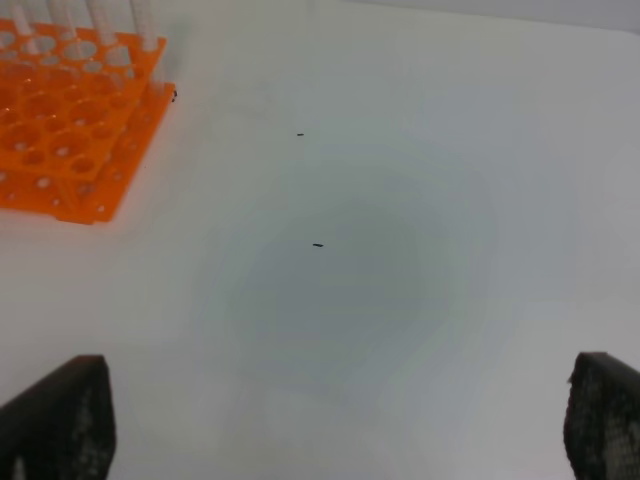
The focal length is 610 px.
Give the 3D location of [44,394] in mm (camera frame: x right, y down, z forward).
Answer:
(-44, 25, 98)

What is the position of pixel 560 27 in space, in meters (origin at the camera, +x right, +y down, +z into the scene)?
(0.262, -0.234, 0.676)

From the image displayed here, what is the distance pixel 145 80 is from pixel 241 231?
0.147 meters

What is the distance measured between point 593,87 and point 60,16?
1.612 ft

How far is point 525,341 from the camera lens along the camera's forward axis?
0.425 metres

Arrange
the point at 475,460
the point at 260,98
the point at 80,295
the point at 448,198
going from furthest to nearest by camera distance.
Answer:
the point at 260,98
the point at 448,198
the point at 80,295
the point at 475,460

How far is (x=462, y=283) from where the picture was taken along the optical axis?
453mm

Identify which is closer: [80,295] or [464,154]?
[80,295]

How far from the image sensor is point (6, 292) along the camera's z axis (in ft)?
1.421

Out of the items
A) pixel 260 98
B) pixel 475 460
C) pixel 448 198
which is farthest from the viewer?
pixel 260 98

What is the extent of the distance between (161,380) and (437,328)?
19.0cm

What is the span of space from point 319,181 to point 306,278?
0.101m

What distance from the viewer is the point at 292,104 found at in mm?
575

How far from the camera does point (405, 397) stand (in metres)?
0.395

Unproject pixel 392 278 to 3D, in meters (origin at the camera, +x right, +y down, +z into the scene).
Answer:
(0.052, 0.028, 0.453)

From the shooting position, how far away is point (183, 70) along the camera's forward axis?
0.600 meters

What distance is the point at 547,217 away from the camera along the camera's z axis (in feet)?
1.634

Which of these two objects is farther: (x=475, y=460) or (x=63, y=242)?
(x=63, y=242)

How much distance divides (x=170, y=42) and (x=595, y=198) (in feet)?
1.422

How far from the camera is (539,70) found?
62.4 centimetres

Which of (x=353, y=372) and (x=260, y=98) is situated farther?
(x=260, y=98)

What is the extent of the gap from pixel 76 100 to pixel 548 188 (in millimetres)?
393

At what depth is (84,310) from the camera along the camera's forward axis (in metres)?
0.427
